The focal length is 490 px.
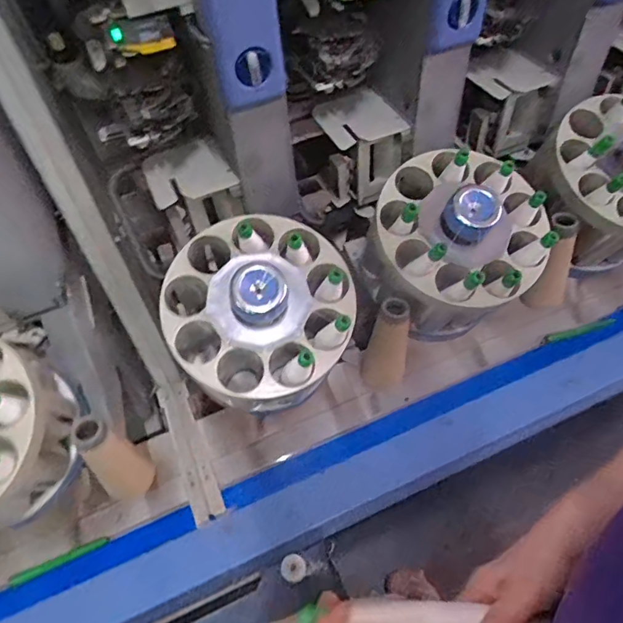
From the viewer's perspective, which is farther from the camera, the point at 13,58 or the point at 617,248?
the point at 617,248

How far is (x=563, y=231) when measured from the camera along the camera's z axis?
2.343 ft

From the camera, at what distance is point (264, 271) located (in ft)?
1.995

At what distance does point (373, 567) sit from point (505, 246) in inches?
39.28

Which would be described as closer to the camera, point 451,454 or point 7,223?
point 7,223

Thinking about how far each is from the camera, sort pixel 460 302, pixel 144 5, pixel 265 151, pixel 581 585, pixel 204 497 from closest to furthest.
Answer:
pixel 581 585 < pixel 144 5 < pixel 460 302 < pixel 265 151 < pixel 204 497

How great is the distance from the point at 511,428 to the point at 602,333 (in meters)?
0.373

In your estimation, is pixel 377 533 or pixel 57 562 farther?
pixel 377 533

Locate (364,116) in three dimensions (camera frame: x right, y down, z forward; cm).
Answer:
(9.6, -35.6, 89.8)

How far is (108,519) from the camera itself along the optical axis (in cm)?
111.3

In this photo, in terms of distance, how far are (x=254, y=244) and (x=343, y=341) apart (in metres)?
0.177

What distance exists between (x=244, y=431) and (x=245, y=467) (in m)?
0.086

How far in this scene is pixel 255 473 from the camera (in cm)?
121.1

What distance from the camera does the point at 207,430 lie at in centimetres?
119.9

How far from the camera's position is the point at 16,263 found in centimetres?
72.3

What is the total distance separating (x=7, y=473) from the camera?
576 mm

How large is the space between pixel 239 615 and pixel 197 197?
0.934 metres

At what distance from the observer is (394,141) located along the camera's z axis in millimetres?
922

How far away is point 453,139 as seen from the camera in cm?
112.4

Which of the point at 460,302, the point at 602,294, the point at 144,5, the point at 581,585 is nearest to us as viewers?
the point at 581,585

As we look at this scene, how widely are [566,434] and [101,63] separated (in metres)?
1.224

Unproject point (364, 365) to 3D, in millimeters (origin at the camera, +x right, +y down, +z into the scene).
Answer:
(85, 86, 784)

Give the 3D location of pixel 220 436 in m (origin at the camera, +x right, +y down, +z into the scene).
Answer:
(-0.224, 0.306, 1.211)
